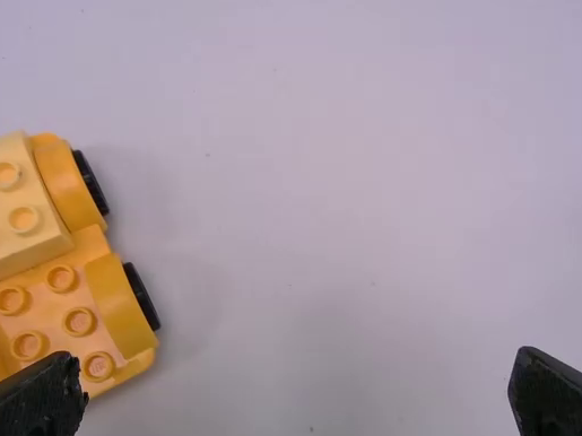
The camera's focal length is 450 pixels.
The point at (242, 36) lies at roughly 219 mm from the camera.
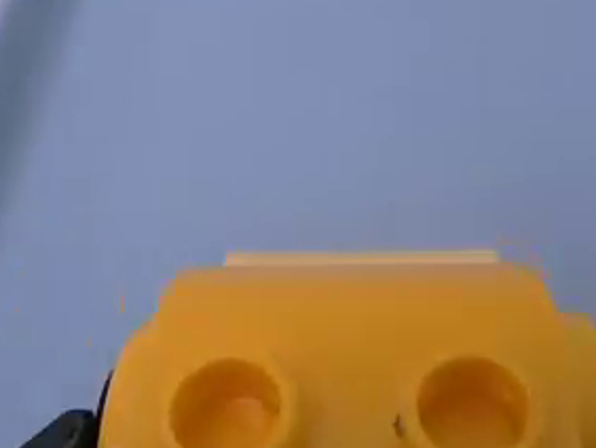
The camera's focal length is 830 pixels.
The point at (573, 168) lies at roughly 134 mm from the camera.
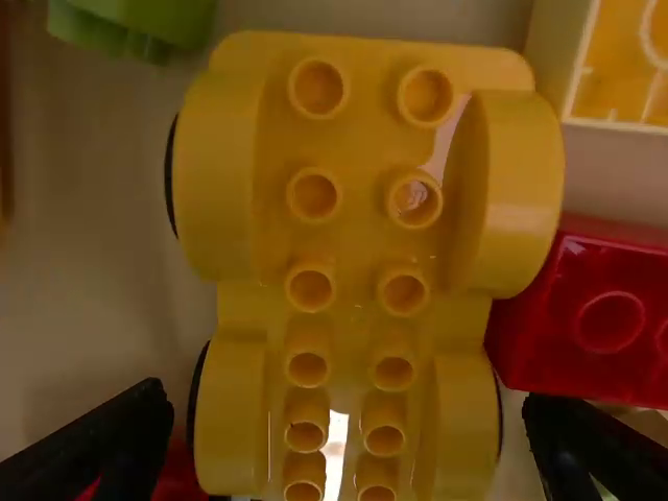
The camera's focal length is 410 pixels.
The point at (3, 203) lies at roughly 87 mm from the camera.
